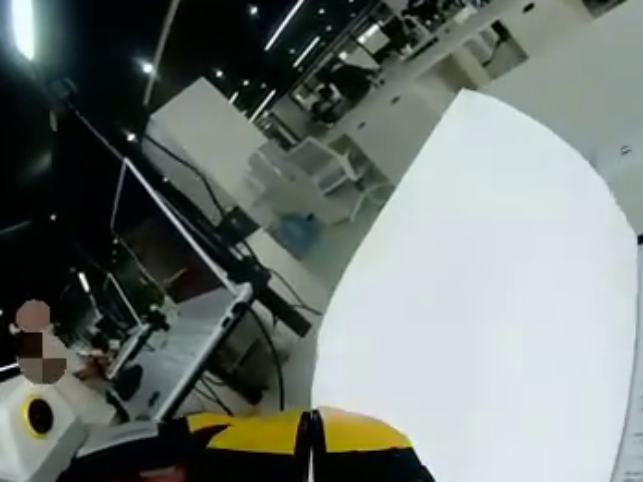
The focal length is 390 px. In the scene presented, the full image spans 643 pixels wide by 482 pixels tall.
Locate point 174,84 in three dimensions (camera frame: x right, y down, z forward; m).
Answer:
(-1.850, -2.013, 4.446)

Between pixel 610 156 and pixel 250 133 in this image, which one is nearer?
pixel 610 156

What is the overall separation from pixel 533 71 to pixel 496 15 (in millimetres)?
1551

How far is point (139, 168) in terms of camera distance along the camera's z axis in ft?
1.58

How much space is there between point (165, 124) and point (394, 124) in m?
2.96

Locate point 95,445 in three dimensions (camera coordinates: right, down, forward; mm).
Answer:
(-151, 139, 204)

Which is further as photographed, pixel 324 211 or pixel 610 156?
pixel 324 211

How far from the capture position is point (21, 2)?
3.956ft

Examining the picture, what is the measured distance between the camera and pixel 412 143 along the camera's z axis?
8.481 feet

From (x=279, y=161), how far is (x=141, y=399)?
334.7cm

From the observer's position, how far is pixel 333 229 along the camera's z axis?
3818mm

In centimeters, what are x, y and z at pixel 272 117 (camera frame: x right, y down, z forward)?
(-63.4, -163.7, 495.2)

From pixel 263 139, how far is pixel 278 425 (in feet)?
15.73

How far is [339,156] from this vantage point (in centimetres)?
316.6

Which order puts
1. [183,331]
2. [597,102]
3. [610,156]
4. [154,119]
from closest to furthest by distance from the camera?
[610,156]
[597,102]
[183,331]
[154,119]

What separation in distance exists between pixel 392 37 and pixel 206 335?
200.53 inches

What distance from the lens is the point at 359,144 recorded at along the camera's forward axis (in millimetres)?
2916

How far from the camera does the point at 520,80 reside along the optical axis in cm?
73.8

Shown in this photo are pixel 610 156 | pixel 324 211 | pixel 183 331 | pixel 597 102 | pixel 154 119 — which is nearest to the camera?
pixel 610 156

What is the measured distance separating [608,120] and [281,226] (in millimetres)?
3833

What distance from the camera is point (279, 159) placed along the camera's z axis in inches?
146.54

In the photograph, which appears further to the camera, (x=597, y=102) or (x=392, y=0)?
(x=392, y=0)

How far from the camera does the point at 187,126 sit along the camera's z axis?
14.280 ft
